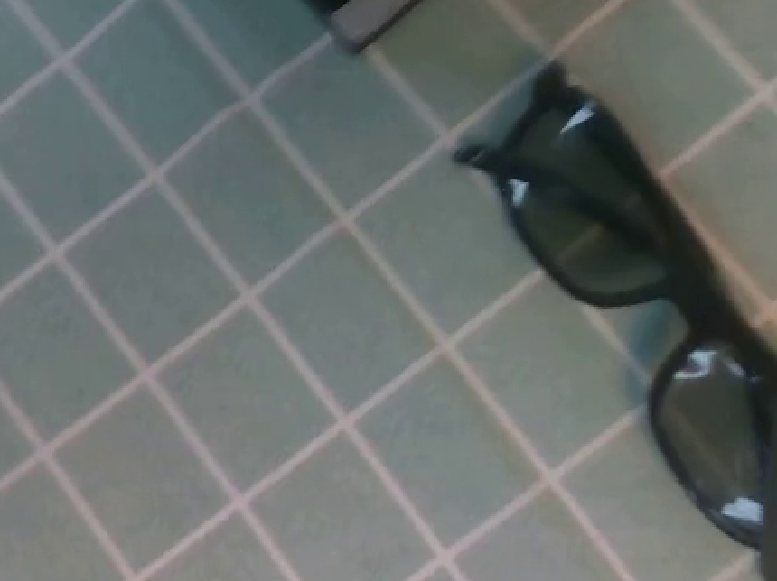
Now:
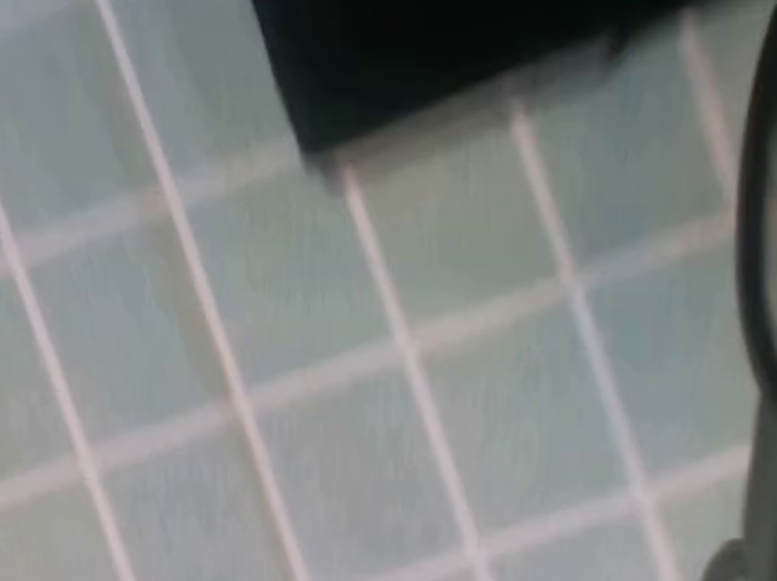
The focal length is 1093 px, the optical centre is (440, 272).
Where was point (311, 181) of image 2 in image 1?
[344, 70]
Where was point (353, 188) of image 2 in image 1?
[375, 65]
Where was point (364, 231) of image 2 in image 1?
[393, 94]
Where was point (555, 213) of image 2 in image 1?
[529, 33]
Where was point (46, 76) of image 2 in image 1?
[135, 60]
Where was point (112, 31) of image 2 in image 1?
[172, 13]
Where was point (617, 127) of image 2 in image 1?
out of view
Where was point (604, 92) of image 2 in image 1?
out of view
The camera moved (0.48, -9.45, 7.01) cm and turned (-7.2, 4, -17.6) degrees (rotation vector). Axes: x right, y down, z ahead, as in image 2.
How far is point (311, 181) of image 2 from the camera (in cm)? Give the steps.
In image 1: (344, 70)
Lens distortion: small
With the camera's turn undone = (344, 70) rotated by (7.2, -4, 17.6) degrees = (353, -109)
Parallax in y = -109 - 181 = -290 px
Pixels from centre = -109 - 272 = -381 px
Depth = (focal length * move down - pixels from centre * move ahead) / parallax = (1093 * (-9.45) - (-381) * 7.01) / (-290) = (-10328.85 - (-2670.81)) / (-290) = -7658.04 / (-290) = 26.4 cm
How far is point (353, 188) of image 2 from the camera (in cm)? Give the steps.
In image 1: (375, 65)
Lens distortion: small
With the camera's turn undone = (375, 65) rotated by (7.2, -4, 17.6) degrees = (386, -103)
Parallax in y = -103 - 188 = -291 px
Pixels from centre = -103 - 272 = -375 px
Depth = (focal length * move down - pixels from centre * move ahead) / parallax = (1093 * (-9.45) - (-375) * 7.01) / (-291) = (-10328.85 - (-2628.75)) / (-291) = -7700.1 / (-291) = 26.5 cm
